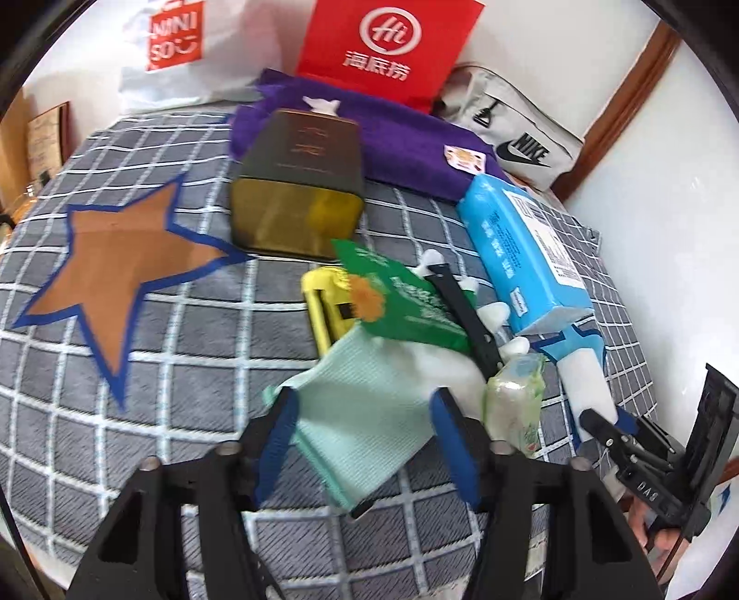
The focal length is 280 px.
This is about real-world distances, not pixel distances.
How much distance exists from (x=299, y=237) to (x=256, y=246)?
31mm

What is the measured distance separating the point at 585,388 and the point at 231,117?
0.48m

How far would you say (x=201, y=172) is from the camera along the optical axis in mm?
196

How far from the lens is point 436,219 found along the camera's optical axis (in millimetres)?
262

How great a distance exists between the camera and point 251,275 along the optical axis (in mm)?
169

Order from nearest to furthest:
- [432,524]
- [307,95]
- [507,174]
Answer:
[432,524] < [307,95] < [507,174]

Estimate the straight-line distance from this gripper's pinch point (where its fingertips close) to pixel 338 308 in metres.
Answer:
0.05

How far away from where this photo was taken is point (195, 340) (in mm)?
135

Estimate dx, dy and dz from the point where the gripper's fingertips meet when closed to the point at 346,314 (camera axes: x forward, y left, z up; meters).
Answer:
(0.027, 0.010, 0.038)

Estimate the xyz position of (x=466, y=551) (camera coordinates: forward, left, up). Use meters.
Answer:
(0.121, -0.061, -0.140)

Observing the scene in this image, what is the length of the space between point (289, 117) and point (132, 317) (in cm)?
18.2

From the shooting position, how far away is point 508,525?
46 millimetres

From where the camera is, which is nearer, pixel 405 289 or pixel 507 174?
pixel 405 289

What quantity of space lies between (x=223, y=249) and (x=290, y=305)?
6.3cm

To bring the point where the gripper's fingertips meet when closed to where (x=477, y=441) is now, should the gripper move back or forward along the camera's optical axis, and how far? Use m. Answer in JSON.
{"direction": "back", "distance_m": 0.051}

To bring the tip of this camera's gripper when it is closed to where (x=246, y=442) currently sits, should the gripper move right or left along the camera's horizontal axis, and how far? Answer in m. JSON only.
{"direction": "left", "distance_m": 0.036}

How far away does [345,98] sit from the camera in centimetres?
32.5

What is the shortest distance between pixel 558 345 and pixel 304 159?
0.897 feet

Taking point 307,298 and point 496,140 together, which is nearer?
point 307,298

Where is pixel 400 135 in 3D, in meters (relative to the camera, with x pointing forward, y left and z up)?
(0.341, -0.051, 0.264)

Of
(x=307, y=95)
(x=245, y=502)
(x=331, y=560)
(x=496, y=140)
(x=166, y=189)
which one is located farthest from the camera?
(x=496, y=140)

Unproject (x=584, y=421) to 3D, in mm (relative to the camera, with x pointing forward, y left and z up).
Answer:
(174, -184, -84)

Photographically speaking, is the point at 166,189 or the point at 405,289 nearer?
the point at 405,289

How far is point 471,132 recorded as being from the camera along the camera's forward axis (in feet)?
1.25

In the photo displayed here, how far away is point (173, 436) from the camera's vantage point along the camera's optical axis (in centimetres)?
10.9

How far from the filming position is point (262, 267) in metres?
0.17

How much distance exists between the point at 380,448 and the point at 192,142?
323 millimetres
